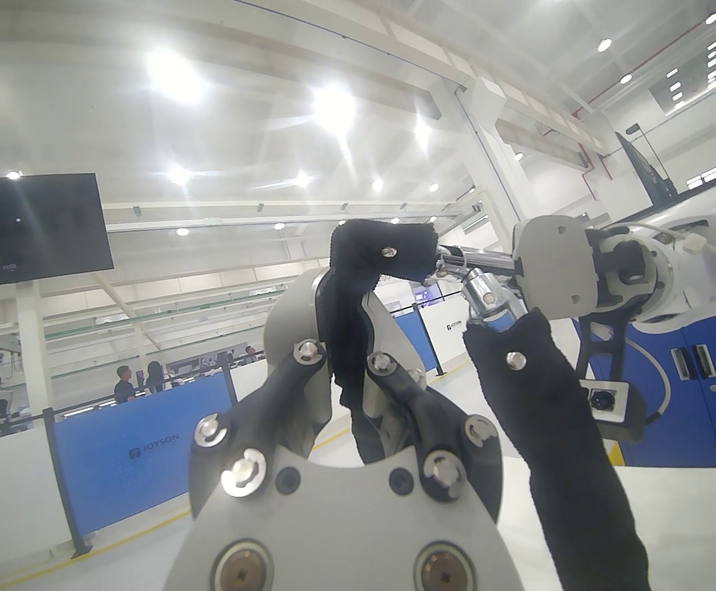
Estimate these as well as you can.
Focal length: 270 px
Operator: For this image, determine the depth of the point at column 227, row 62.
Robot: 3.15 metres.
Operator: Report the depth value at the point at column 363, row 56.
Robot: 3.82 metres.
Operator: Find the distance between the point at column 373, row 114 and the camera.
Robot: 4.50 metres.
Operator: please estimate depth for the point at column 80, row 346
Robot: 4.30 metres.
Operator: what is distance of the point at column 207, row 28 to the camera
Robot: 2.80 metres.
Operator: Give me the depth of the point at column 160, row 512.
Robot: 2.23 metres.
